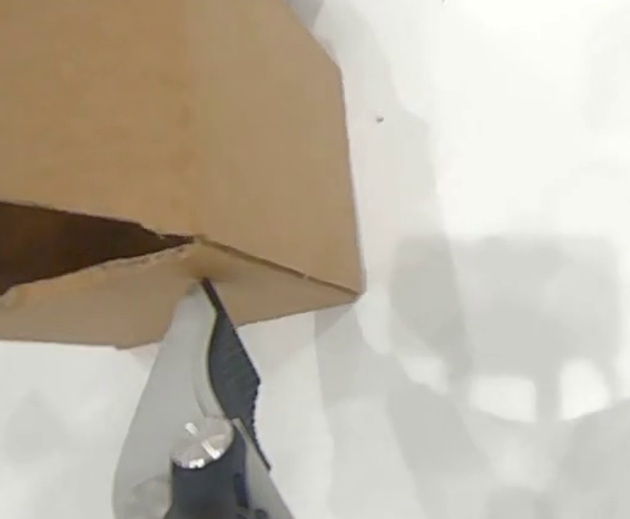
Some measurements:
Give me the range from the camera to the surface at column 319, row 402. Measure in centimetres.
Roughly 18.3 cm from the viewpoint.
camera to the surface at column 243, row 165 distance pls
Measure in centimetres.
That's 13.6 cm.
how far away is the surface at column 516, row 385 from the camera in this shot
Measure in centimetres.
That's 16.2 cm.
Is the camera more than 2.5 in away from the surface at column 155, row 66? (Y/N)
Y.
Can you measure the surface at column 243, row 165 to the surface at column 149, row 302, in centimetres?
That's roughly 4.1 cm.
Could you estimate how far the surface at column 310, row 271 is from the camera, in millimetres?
Roughly 154 mm from the viewpoint.
